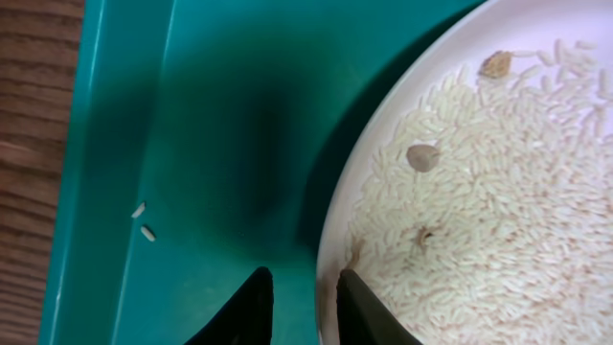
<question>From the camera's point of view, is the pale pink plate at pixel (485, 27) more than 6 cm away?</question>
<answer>Yep</answer>
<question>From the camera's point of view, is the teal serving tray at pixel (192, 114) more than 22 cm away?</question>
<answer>Nope</answer>
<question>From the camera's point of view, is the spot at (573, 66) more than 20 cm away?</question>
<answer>Nope</answer>
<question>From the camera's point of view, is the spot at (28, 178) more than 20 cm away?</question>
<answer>Nope</answer>
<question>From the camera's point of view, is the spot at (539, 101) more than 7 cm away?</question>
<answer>Yep</answer>
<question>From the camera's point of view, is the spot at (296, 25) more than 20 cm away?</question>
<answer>Nope</answer>
